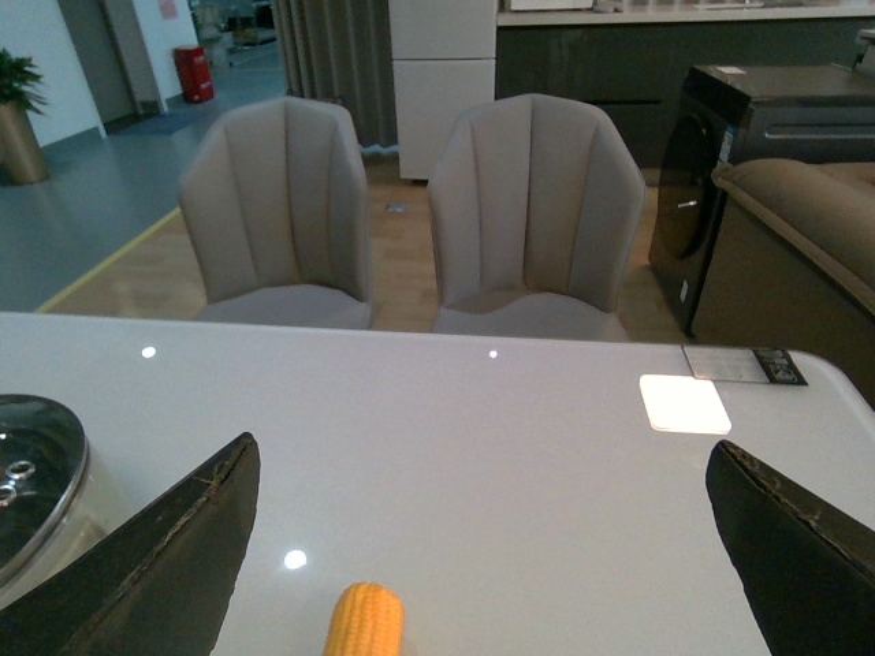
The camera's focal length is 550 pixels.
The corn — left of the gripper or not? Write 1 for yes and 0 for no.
1

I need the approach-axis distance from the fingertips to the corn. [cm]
14.3

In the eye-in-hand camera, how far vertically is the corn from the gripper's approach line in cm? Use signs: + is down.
28.2

